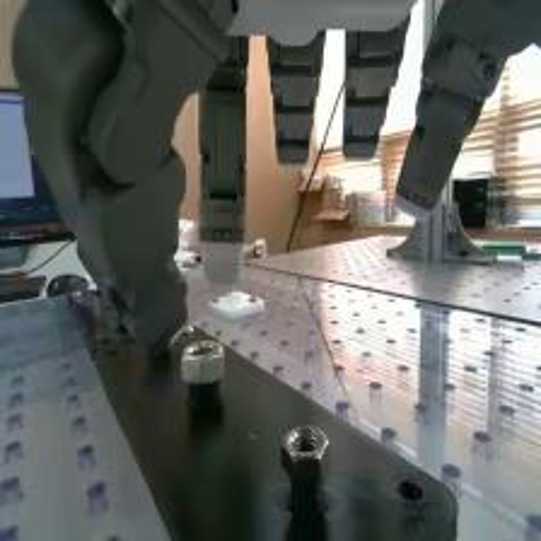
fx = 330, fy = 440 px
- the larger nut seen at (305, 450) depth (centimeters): 10
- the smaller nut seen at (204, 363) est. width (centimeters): 2
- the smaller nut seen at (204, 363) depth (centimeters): 14
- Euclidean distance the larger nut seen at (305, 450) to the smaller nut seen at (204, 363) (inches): 2
